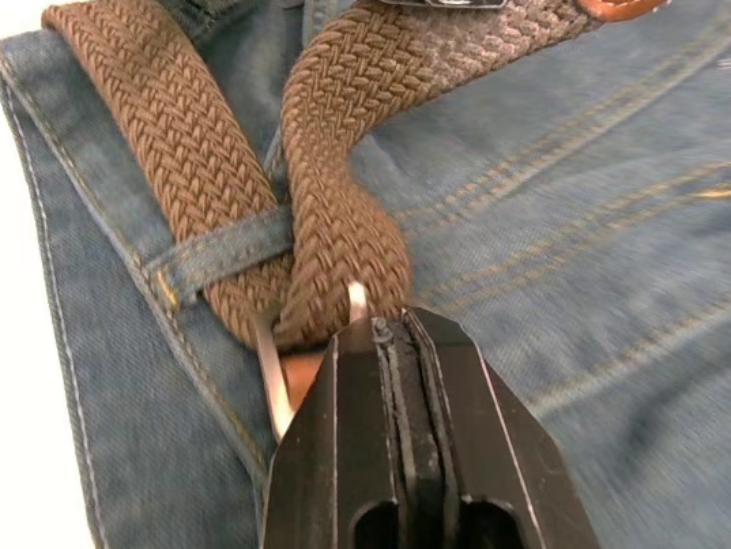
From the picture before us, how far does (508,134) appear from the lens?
0.18 m

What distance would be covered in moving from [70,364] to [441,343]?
9.3 cm

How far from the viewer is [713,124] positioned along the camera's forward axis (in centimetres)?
17.2

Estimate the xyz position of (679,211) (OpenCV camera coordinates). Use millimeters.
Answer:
(88, -17, 149)

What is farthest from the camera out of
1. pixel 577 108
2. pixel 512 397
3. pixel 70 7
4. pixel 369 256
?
pixel 577 108

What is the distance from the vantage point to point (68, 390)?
0.12 metres

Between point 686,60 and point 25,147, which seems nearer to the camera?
point 25,147

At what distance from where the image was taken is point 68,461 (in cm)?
11.4

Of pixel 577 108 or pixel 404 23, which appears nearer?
pixel 404 23

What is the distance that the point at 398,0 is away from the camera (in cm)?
12.1

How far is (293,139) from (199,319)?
0.04 m

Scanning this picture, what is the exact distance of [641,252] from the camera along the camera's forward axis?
14.0cm

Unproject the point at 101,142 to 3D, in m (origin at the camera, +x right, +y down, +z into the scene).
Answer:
(-0.077, -0.039, 0.158)

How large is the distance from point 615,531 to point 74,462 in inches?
4.41

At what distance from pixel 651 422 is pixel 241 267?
9.5 cm

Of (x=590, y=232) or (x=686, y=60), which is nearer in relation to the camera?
(x=590, y=232)

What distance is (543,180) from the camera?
0.16m

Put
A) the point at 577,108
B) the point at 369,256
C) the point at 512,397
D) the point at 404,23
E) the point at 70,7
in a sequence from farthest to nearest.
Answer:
the point at 577,108 > the point at 70,7 > the point at 404,23 > the point at 369,256 > the point at 512,397

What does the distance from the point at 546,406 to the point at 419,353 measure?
0.181ft

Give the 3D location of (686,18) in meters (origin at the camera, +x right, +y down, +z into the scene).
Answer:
(0.121, -0.096, 0.203)

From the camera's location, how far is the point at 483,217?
5.97 inches

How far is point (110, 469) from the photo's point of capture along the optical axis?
0.11 meters

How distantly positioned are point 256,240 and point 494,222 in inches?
2.67
